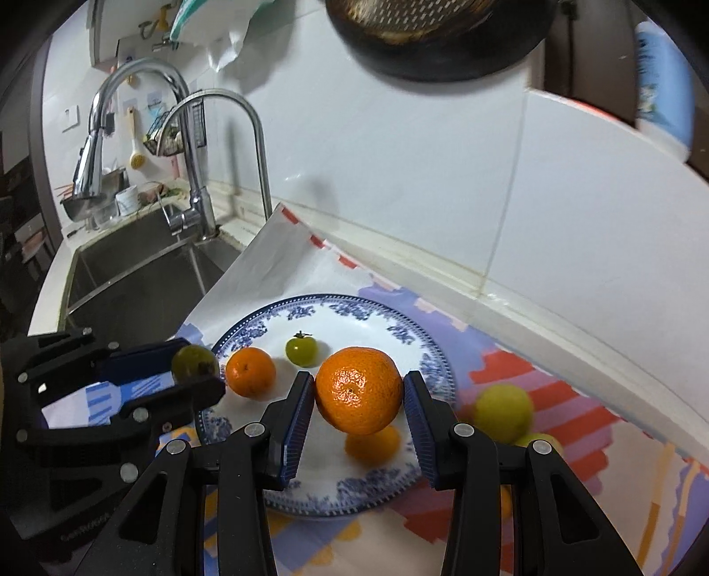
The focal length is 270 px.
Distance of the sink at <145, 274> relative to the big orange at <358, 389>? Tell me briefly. Looks like 50.6 cm.
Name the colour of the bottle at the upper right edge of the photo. Light blue and white
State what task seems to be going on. A gripper seems to be moving fruit onto or off a plate.
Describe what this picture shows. Black gripper jaws hold an orange fruit above a blue-and-white plate on a colourfully patterned kitchen counter, with more fruit around and a sink to the left.
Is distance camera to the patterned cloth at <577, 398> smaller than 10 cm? No.
